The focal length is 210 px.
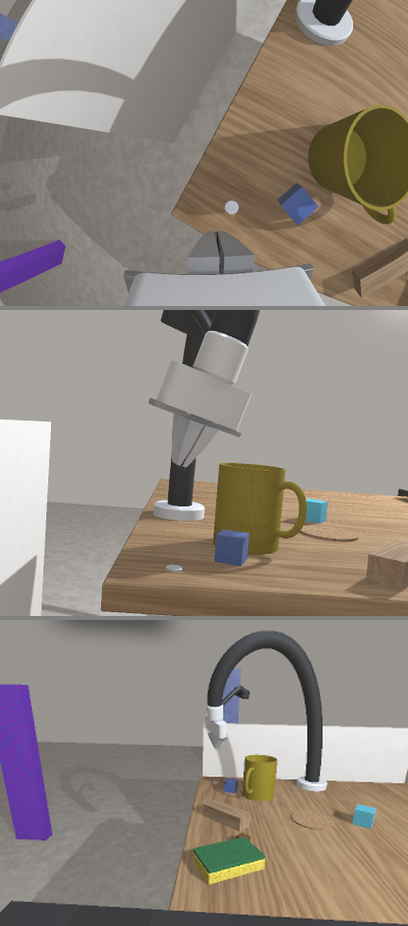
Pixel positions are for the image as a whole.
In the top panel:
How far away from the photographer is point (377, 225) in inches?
8.60

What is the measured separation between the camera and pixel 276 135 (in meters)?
0.26

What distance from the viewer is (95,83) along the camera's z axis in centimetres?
43.9

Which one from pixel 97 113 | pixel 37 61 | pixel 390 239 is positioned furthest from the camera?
pixel 97 113

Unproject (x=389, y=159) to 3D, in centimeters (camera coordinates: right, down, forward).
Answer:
(20.5, 0.7, 16.9)

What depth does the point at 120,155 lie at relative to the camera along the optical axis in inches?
47.18

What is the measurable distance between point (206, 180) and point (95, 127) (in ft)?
1.31

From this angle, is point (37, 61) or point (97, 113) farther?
point (97, 113)

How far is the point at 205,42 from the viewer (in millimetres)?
823

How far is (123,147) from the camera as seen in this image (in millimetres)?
1194

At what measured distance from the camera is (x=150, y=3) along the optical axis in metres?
0.43

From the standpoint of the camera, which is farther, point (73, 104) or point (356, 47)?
point (73, 104)

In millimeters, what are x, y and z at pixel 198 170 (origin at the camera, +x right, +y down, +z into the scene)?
(-8, 23, 277)

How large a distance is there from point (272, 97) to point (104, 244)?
1419mm

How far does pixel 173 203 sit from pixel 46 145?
46.63 inches

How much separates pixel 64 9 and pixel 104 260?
146.7 cm

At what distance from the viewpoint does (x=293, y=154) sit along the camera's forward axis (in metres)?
0.25

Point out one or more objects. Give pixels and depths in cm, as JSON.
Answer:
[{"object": "block", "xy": [381, 269], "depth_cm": 18.6}, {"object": "mug", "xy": [365, 159], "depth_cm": 22.3}, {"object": "cube", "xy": [297, 203], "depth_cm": 21.8}, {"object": "coin", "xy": [231, 207], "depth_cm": 26.5}]
